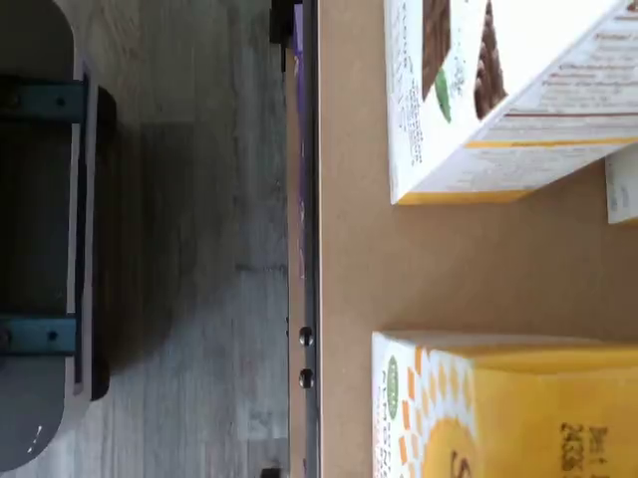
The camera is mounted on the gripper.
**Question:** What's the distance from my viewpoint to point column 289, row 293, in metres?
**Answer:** about 0.912m

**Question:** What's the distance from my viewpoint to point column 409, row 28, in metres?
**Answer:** about 0.201m

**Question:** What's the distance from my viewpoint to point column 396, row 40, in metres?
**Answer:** about 0.226m

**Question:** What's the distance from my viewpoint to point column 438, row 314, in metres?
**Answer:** about 0.249m

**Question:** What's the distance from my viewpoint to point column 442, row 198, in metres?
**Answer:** about 0.240m

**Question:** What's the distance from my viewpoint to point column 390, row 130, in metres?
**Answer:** about 0.248m

